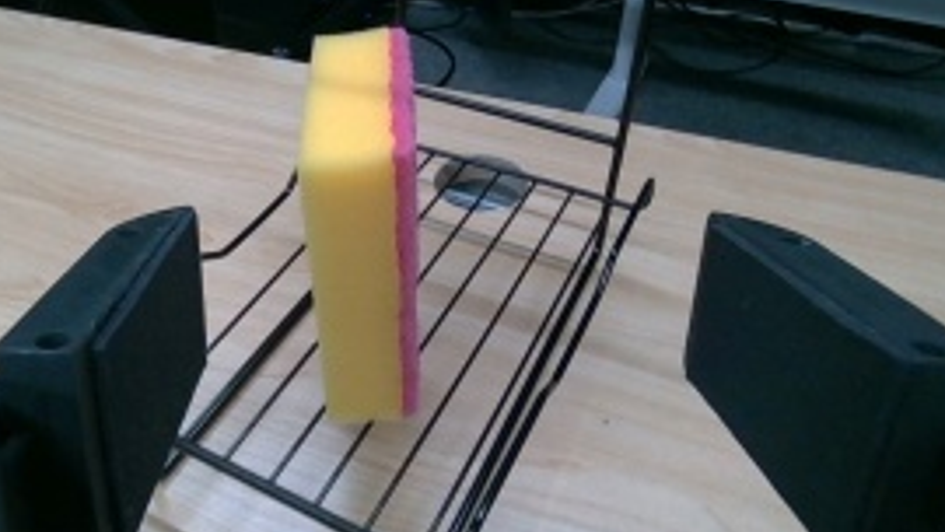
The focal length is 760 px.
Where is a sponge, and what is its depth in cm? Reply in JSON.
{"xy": [355, 162], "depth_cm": 19.0}
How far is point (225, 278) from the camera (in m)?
0.366
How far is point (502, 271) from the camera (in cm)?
35.8
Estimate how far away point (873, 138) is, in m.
1.514
